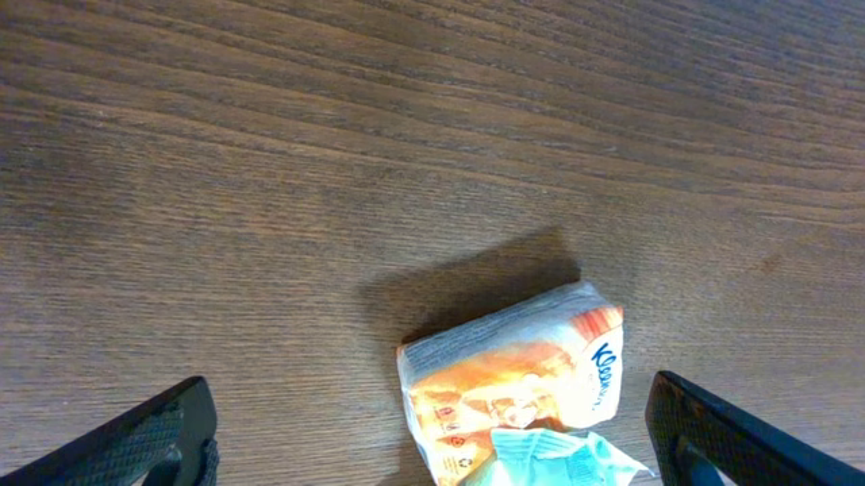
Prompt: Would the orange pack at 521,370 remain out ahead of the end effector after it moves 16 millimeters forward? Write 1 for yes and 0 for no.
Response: 1

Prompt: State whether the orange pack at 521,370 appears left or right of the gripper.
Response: right

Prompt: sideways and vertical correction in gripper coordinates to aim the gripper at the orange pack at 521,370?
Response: right: 28 millimeters / down: 23 millimeters

